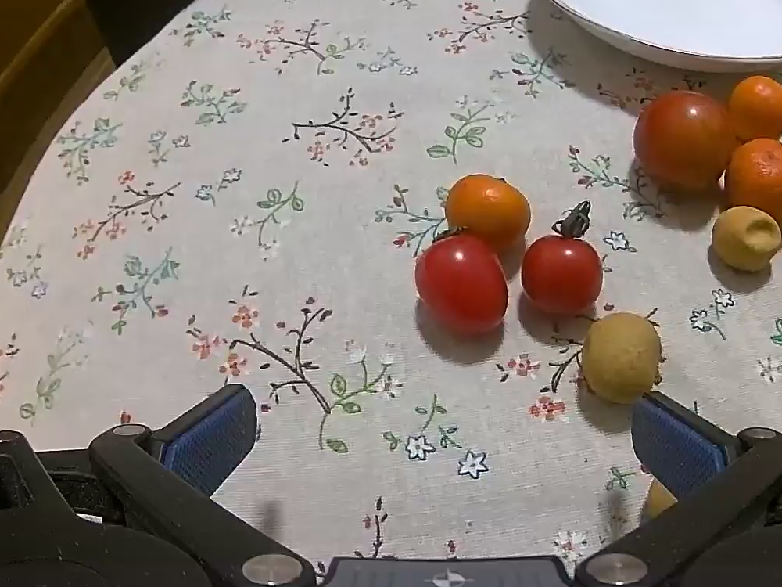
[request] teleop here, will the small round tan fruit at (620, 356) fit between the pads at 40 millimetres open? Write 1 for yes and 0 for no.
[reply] 1
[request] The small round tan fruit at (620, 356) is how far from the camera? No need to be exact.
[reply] 18 centimetres
